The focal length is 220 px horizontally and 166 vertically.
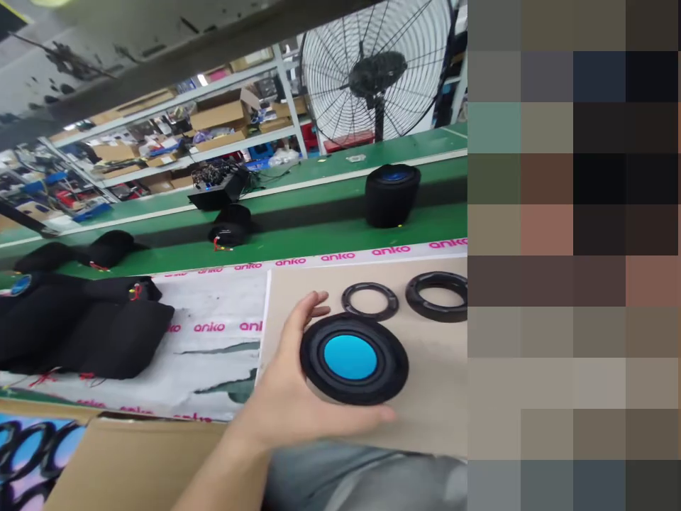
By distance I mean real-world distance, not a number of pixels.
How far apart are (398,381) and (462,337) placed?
0.175m

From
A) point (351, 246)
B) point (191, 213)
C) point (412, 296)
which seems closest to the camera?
point (412, 296)

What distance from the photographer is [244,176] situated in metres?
0.746

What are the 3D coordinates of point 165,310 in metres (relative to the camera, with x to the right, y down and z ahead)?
(-0.316, 0.137, 0.341)

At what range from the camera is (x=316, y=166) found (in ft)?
2.758

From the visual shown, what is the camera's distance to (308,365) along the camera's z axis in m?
0.187

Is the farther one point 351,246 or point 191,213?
point 191,213

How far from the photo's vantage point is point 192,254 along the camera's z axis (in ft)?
1.784

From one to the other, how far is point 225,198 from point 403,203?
52.1cm

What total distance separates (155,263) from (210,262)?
177mm

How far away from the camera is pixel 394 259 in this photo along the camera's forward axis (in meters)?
0.438

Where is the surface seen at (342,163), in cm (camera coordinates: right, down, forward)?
(0.5, -44.0, 82.4)

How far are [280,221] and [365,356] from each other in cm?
45.5

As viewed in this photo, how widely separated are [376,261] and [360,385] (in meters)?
0.284

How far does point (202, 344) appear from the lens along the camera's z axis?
1.074 feet

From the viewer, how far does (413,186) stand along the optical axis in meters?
0.431

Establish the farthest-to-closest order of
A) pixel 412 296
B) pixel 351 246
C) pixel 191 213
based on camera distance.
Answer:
1. pixel 191 213
2. pixel 351 246
3. pixel 412 296

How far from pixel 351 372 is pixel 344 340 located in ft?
0.096

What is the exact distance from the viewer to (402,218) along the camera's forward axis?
511mm

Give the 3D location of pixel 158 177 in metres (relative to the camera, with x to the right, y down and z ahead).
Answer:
(-1.896, -1.116, 1.920)

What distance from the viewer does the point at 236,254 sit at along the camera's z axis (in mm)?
540
